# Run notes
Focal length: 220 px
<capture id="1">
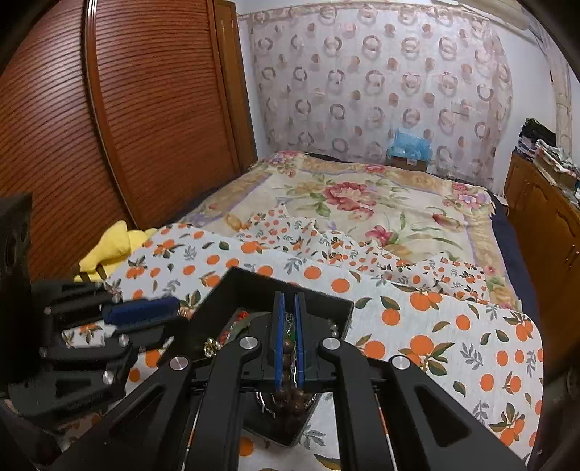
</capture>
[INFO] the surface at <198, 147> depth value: 0.985m.
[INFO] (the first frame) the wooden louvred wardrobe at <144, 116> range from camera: 0.658m.
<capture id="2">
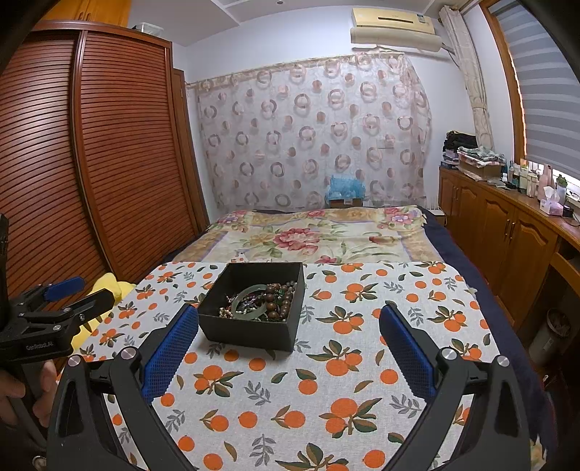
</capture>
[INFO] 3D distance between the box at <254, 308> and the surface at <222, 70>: 2.445m.
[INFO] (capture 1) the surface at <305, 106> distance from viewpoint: 1.734m.
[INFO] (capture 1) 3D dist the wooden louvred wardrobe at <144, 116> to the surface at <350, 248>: 0.950m.
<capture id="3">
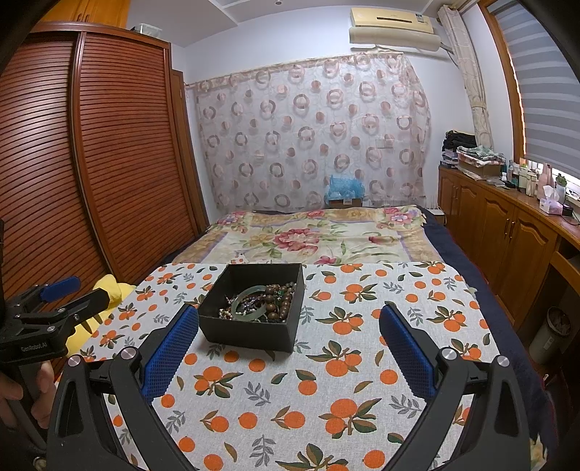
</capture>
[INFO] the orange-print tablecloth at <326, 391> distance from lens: 0.206m.
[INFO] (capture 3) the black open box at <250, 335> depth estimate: 0.259m.
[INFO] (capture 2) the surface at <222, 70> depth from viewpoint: 1.718m.
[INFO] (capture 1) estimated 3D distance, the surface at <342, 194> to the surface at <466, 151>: 1.333m.
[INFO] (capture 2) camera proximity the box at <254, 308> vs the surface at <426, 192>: The box at <254, 308>.
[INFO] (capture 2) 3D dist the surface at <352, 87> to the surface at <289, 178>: 1.106m.
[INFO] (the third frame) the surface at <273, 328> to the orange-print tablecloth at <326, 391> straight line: 0.097m.
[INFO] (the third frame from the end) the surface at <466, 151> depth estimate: 1.268m.
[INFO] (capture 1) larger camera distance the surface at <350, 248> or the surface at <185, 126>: The surface at <185, 126>.
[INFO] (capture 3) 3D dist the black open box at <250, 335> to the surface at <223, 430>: 0.126m.
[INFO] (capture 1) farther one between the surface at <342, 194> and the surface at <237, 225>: The surface at <342, 194>.
